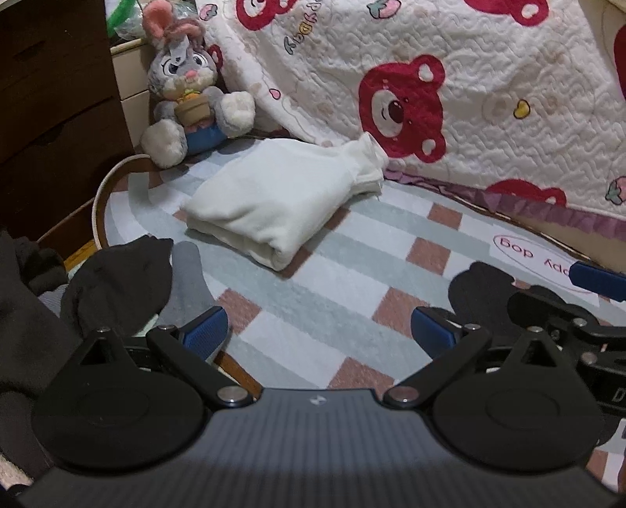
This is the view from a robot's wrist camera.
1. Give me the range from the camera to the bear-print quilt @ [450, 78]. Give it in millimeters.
474 mm
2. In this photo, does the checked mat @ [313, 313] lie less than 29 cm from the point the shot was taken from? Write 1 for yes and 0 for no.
0
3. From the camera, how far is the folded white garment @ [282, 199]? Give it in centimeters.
44.3 cm
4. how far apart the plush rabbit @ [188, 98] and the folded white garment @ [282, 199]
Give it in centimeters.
42.7 cm
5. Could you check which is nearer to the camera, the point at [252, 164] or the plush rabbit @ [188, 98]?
the point at [252, 164]
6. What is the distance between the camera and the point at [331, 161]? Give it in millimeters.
568 mm
